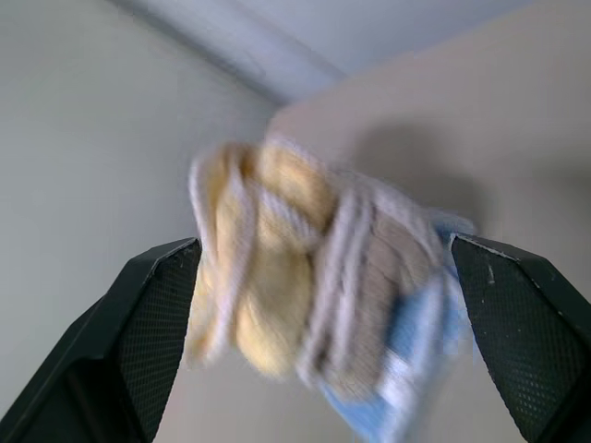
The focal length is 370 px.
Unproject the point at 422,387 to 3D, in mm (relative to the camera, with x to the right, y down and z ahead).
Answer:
(65, 85, 191)

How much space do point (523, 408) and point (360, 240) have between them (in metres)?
0.119

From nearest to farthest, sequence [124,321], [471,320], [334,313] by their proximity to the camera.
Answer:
[124,321] < [471,320] < [334,313]

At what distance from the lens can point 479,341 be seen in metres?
0.089

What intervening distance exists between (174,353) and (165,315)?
0.010 meters

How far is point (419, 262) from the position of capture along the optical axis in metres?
0.193

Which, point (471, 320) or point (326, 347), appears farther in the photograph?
point (326, 347)

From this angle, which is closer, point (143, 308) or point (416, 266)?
point (143, 308)

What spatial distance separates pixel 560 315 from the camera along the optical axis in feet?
0.204

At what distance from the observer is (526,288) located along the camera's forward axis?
71mm

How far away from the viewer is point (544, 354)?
0.065m

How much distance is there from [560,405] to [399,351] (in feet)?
0.441

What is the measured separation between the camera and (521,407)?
72 mm

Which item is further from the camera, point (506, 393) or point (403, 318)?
point (403, 318)

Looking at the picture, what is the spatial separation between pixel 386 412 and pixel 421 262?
84 mm

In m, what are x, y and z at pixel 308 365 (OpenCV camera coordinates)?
(0.006, 0.072, 0.187)

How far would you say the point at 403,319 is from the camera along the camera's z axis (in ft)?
0.635

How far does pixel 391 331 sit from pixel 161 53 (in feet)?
2.814

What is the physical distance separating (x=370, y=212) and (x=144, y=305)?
142mm

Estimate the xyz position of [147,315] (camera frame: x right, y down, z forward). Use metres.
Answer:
(-0.028, 0.017, 0.067)

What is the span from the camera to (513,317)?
0.074 metres

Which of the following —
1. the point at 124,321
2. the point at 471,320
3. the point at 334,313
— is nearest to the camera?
the point at 124,321

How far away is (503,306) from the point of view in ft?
0.256
